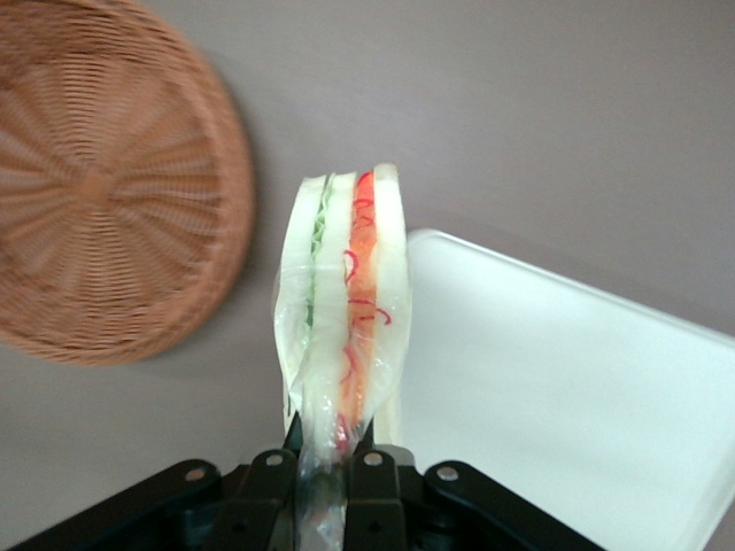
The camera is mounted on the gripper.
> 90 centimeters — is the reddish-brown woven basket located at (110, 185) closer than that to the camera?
yep
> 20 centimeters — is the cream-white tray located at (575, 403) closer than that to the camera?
nope
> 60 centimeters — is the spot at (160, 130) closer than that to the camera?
yep
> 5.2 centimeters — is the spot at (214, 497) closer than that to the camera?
nope
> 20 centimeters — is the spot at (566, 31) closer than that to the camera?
nope
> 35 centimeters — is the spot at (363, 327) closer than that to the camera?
yep
